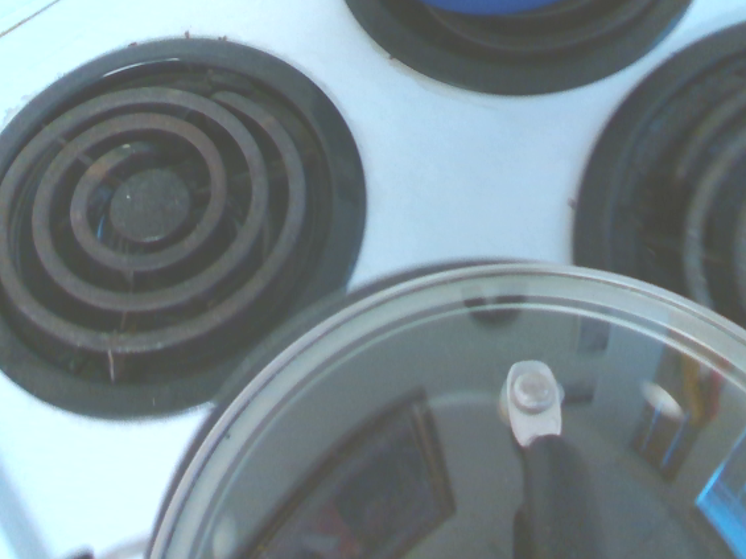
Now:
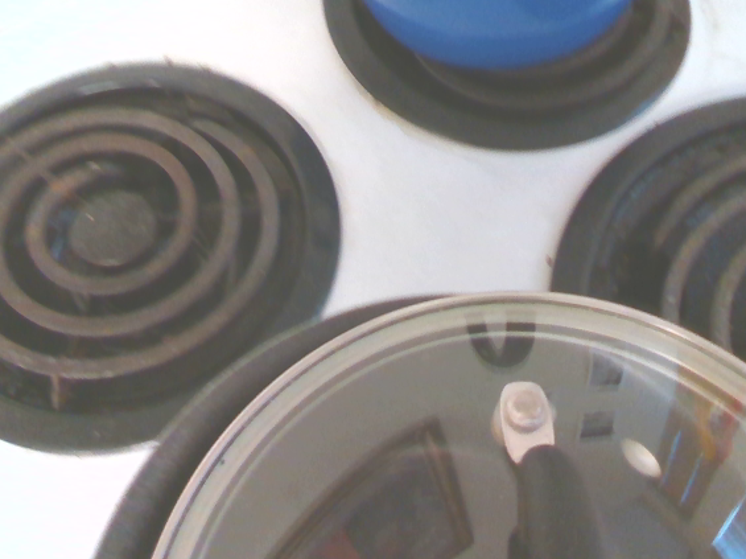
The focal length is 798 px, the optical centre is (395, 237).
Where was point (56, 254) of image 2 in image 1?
[99, 233]
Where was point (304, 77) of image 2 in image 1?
[318, 39]
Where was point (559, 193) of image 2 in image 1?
[578, 134]
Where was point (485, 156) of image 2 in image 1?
[502, 103]
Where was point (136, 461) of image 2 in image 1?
[191, 425]
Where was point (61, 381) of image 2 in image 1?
[115, 356]
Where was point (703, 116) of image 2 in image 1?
[721, 43]
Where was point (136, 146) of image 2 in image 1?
[163, 123]
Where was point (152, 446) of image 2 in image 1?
[207, 408]
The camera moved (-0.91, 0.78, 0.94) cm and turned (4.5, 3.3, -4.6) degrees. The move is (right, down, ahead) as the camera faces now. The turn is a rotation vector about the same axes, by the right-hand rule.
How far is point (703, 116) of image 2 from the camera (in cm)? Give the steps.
Match in image 1: (721, 43)
Lens distortion: small
Corrected for the turn = (721, 43) rotated by (-4.5, -3.3, 4.6) degrees = (676, 135)
Shift in x = 676 - 703 = -27 px
Pixels from centre = 676 - 395 = 281 px
Depth = (focal length · move right - pixels from centre · move ahead) / shift = (798 · (-0.91) - 281 · 0.94) / (-27) = (-726.18 - 264.14) / (-27) = -990.32 / (-27) = 36.7 cm
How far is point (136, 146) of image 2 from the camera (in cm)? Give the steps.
Match in image 1: (163, 123)
Lens distortion: small
Corrected for the turn = (163, 123) rotated by (-4.5, -3.3, 4.6) degrees = (122, 165)
Shift in y = 165 - 146 = 19 px
Pixels from centre = 165 - 237 = -72 px
Depth = (focal length · move down - pixels from centre · move ahead) / shift = (798 · 0.78 - (-72) · 0.94) / 19 = (622.44 - (-67.68)) / 19 = 690.12 / 19 = 36.3 cm
